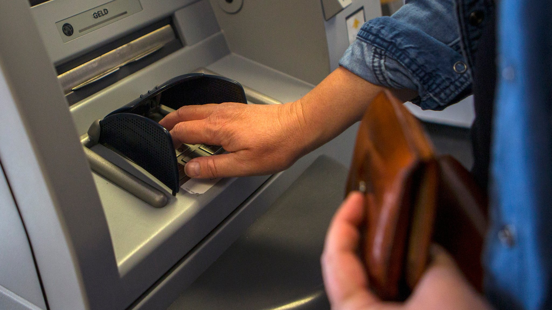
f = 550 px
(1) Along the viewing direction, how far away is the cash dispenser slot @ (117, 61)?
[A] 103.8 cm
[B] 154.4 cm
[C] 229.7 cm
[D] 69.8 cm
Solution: [D] 69.8 cm
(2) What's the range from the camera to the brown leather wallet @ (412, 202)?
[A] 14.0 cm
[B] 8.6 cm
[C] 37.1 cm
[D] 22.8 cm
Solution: [C] 37.1 cm
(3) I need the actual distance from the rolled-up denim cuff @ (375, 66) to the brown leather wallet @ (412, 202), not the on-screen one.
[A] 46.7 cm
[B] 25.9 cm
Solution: [B] 25.9 cm
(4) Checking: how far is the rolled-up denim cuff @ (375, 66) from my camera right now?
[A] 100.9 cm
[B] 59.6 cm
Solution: [B] 59.6 cm
